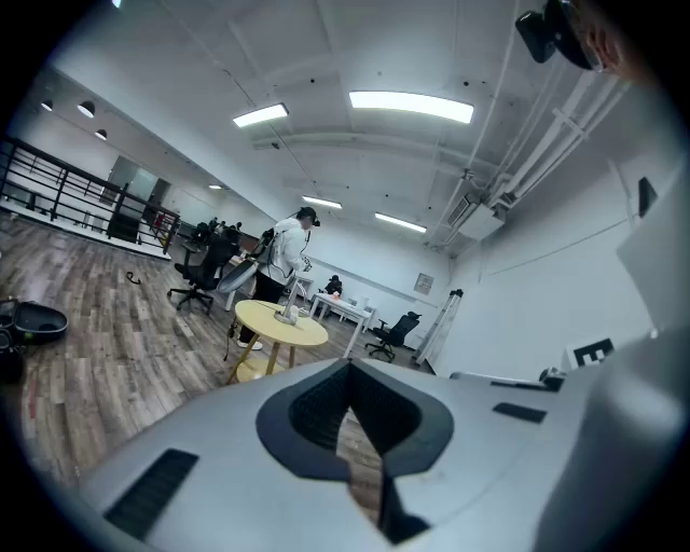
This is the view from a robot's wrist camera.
Of point (404,277) and point (447,226), which lies nearer to the camera? point (447,226)
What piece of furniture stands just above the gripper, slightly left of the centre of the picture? A round yellow table.
Compare the depth of point (314,276) and the lamp @ (290,306); which is closer to the camera? the lamp @ (290,306)
Which of the two, point (275,252) or point (368,225), is further from the camera? point (368,225)
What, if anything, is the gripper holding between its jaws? Nothing; it appears empty.
How far is the lamp @ (290,306) away from point (275,252), in cm? Round it. Spell it out. seventy-seven centimetres
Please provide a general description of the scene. The photo shows a fisheye view of a large indoor workspace with wood-look flooring, white walls and bright ceiling lights. A person in a light jacket and dark cap stands beside a round table, with desks and black office chairs in the background. A dark railing runs along the left side, and part of the gripper fills the foreground.
